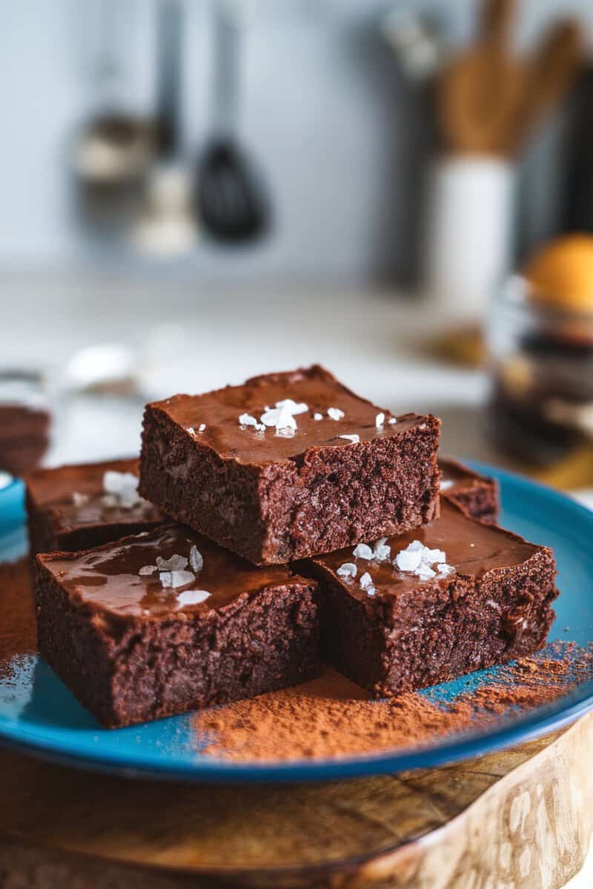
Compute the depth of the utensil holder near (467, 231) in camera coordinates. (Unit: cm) 163
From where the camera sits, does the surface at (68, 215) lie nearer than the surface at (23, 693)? no
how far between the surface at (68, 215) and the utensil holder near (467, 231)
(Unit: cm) 39
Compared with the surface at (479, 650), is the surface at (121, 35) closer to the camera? no
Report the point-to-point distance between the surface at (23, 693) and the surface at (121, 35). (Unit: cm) 100
